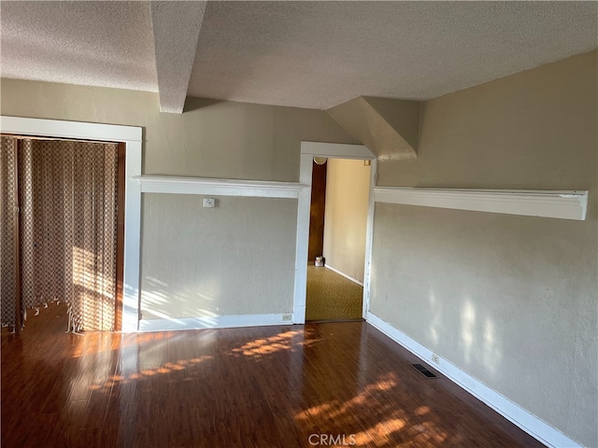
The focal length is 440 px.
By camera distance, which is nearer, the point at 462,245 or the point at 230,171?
the point at 462,245

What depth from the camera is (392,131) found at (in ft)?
13.0

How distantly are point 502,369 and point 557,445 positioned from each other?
530 mm

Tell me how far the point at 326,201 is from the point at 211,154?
4559 millimetres

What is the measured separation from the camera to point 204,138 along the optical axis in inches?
165

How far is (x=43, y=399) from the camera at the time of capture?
2824 millimetres

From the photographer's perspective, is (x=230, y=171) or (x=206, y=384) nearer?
(x=206, y=384)

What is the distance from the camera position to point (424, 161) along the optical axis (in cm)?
390

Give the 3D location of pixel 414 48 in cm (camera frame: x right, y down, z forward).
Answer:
(65, -100, 246)

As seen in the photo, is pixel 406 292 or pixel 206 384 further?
pixel 406 292

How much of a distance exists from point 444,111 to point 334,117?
121 centimetres

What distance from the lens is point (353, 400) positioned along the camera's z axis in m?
3.02

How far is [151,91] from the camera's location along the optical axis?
399 centimetres

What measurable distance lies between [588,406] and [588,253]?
32.9 inches

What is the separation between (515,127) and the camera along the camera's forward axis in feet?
9.50

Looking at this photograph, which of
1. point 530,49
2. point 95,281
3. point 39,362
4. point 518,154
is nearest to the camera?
point 530,49

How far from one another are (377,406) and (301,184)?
228 cm

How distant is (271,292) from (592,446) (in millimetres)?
2915

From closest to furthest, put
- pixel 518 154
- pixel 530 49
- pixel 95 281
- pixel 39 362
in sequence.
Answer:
pixel 530 49 → pixel 518 154 → pixel 39 362 → pixel 95 281

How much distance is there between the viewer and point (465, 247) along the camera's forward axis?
10.9ft

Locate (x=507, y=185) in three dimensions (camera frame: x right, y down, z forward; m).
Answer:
(1.41, -0.26, 2.94)

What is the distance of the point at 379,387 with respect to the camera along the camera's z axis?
3236 millimetres

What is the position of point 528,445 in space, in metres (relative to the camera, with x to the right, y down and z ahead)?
(1.36, 1.32, 2.59)
